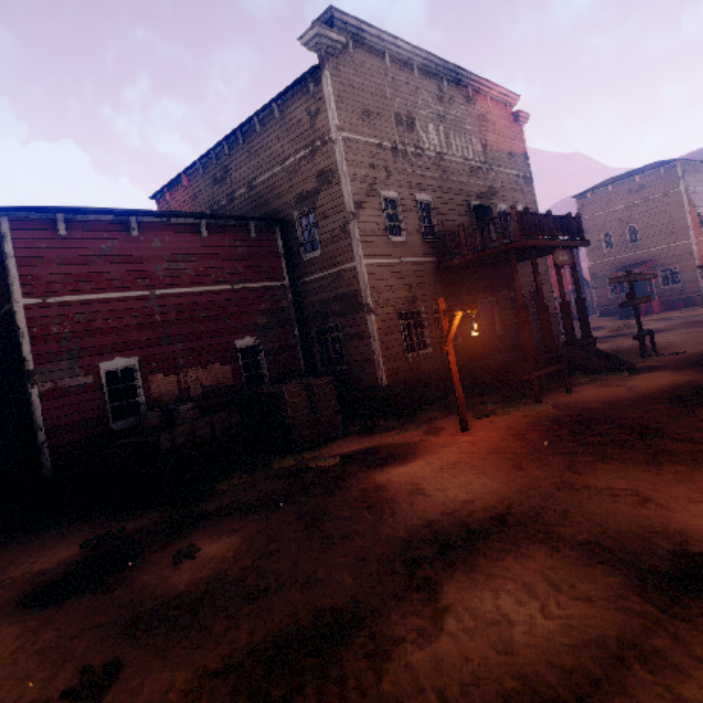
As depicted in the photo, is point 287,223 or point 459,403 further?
point 287,223

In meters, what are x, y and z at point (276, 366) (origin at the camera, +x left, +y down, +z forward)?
(2.46, 0.45, 15.71)

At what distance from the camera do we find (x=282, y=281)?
16.2 m

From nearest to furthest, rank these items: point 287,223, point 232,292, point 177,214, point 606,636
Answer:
1. point 606,636
2. point 177,214
3. point 232,292
4. point 287,223

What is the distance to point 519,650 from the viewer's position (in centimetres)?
442

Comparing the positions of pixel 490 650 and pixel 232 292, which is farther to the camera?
pixel 232 292

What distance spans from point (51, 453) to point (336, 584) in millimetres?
8254

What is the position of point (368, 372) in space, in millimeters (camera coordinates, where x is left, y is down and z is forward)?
(-476, 622, 15240)

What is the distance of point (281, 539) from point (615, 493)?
16.4 feet

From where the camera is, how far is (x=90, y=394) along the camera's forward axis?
11.6 meters

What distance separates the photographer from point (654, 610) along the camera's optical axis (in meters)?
4.62

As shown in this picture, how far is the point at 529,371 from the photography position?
52.7 ft

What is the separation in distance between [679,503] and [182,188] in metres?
20.8

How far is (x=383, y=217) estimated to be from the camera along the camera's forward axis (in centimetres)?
1581

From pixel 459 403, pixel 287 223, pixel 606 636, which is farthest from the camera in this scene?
pixel 287 223

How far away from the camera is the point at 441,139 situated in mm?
18919

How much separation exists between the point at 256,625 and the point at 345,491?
4.13m

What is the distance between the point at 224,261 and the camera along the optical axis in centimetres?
1470

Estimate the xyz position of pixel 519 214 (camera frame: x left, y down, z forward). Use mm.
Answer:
(-5334, -4447, 15779)

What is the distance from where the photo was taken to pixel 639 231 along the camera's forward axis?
40366mm

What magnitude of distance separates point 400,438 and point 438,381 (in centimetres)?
478

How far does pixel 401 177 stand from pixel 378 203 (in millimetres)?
1786

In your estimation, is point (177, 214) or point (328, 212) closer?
point (177, 214)
